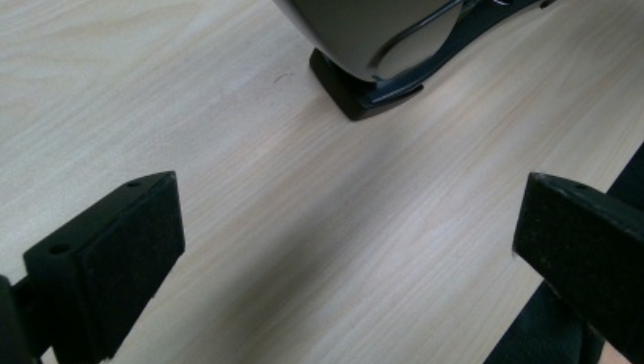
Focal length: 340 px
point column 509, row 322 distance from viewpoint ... 0.178 metres
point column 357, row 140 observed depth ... 0.184 metres
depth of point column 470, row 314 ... 0.174 metres
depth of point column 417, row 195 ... 0.184 metres
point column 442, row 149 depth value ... 0.195 metres
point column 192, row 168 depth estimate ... 0.161 metres
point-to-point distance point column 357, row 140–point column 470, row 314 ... 0.108 metres
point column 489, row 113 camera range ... 0.209 metres
